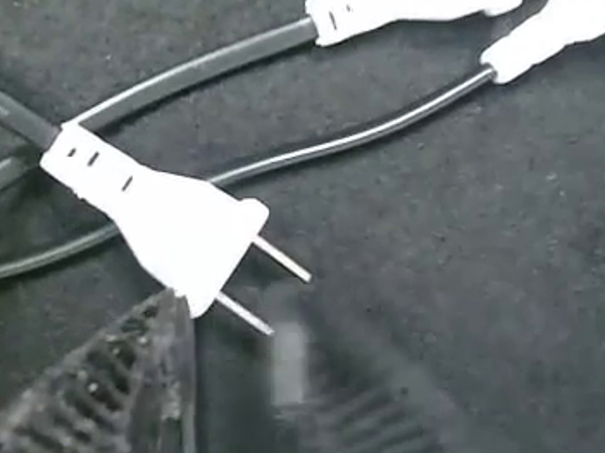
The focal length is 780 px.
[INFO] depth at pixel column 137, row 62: 14.7 centimeters
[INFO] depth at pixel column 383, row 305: 16.0 centimeters
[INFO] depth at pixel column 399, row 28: 15.5 centimeters
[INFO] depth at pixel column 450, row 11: 14.9 centimeters
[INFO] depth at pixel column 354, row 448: 9.5 centimeters
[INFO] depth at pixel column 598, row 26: 15.2 centimeters
